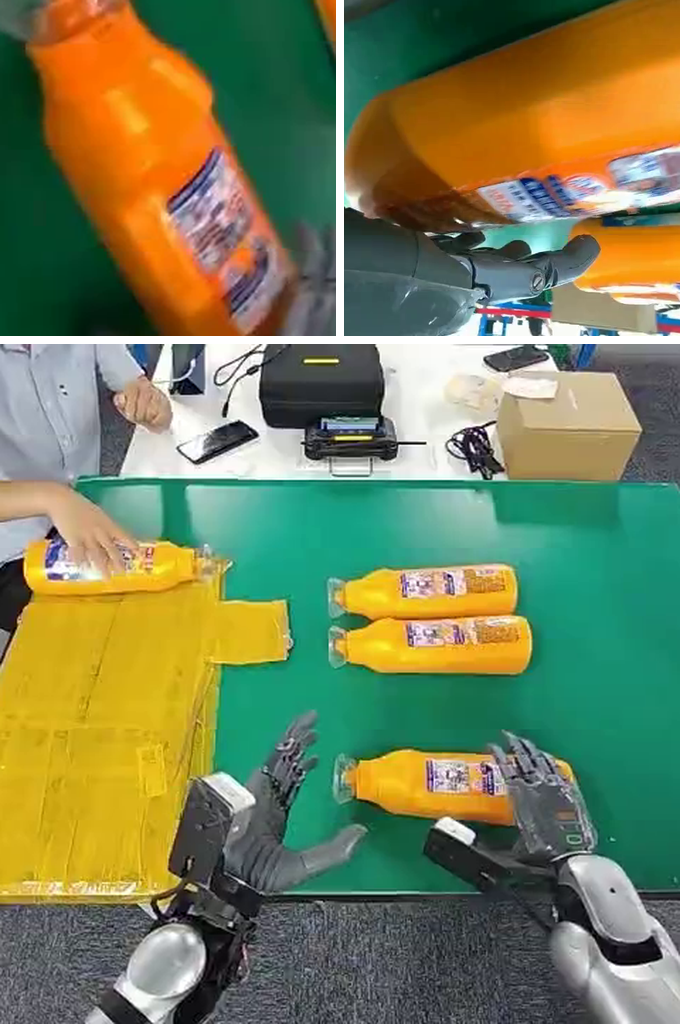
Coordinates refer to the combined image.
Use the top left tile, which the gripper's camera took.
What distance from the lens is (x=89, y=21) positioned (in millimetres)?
284

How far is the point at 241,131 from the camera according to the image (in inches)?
17.14

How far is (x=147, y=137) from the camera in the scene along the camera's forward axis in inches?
11.85

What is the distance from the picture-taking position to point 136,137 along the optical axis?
0.30 m

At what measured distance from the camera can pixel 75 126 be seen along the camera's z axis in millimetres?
298

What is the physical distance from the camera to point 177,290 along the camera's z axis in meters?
0.33

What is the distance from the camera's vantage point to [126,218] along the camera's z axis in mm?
314

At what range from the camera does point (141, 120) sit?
0.30m

